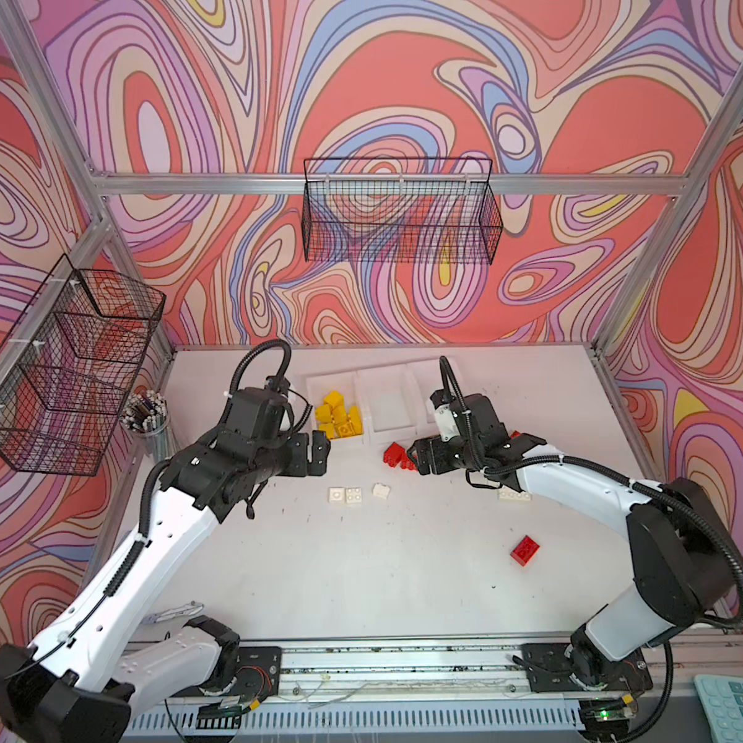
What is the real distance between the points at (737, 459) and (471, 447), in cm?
52.1
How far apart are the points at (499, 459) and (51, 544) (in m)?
0.78
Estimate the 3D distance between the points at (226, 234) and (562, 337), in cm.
94.1
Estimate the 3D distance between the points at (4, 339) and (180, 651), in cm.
50.7
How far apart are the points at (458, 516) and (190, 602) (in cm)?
52.9
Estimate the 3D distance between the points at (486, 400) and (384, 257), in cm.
54.0
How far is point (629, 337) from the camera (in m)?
1.17
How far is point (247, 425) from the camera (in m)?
0.54
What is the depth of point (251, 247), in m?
1.06
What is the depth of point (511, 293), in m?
1.17
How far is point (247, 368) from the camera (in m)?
0.55
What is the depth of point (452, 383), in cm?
70.8
